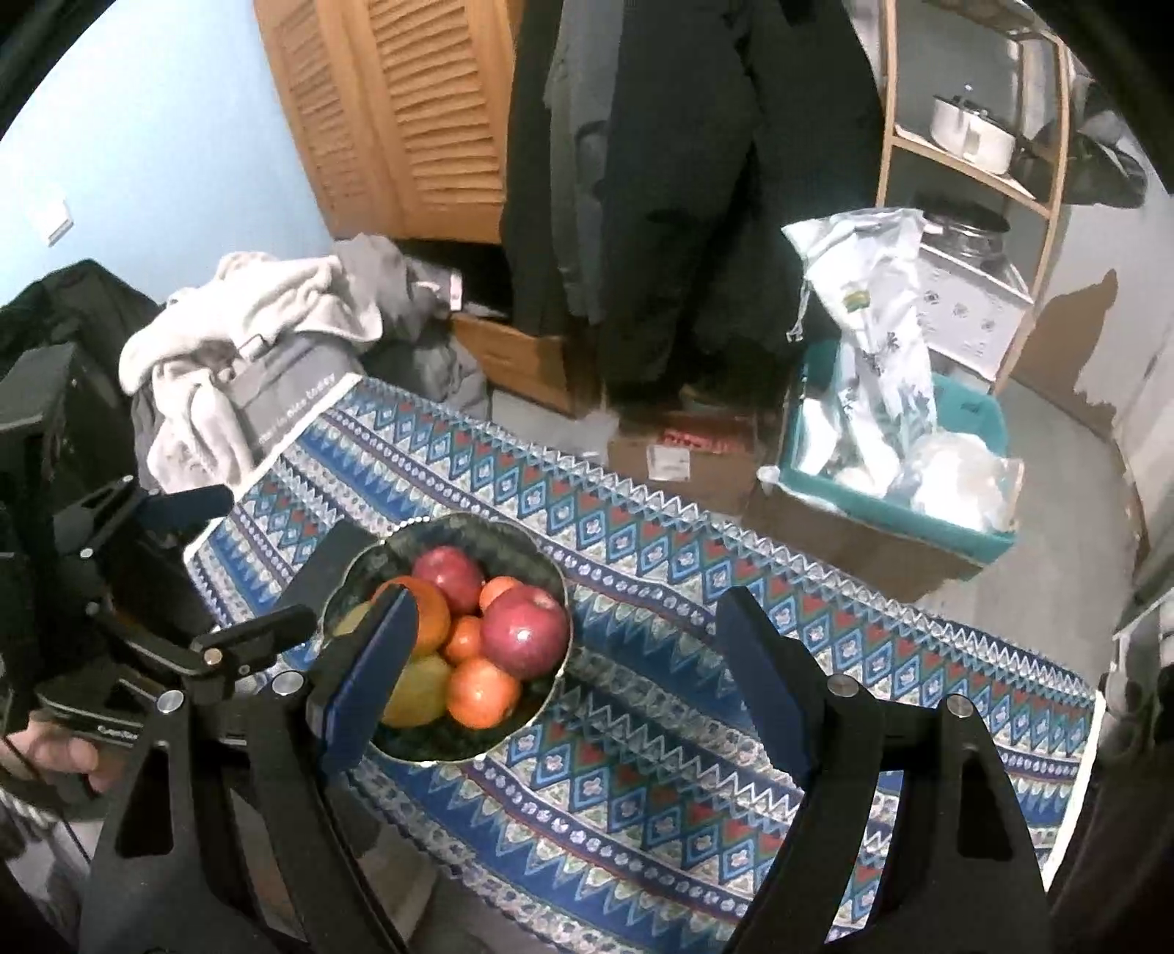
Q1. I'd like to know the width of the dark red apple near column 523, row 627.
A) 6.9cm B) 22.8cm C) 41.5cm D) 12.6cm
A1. A

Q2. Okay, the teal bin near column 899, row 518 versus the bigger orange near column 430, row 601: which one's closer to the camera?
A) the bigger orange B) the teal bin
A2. A

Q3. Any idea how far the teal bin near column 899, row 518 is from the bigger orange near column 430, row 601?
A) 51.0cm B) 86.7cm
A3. A

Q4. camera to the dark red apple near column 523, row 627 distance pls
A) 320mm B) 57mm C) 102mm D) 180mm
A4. A

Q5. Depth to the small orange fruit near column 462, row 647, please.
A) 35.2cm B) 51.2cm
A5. A

